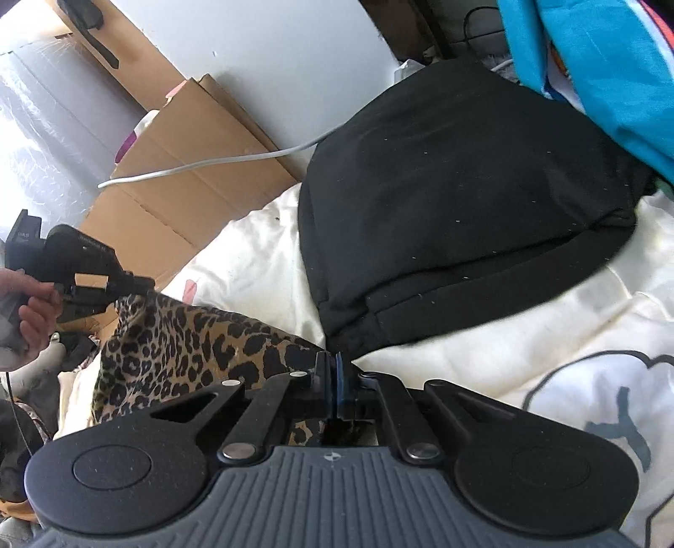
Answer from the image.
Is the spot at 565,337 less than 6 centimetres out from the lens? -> No
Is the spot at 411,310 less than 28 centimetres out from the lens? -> Yes
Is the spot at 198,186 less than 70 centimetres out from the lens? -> Yes
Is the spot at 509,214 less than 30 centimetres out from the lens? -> Yes
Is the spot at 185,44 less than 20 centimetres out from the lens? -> No
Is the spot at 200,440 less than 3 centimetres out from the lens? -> No
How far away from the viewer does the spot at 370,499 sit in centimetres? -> Its depth is about 4.4 centimetres.
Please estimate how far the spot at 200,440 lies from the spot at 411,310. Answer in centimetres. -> My estimate is 13.5 centimetres.
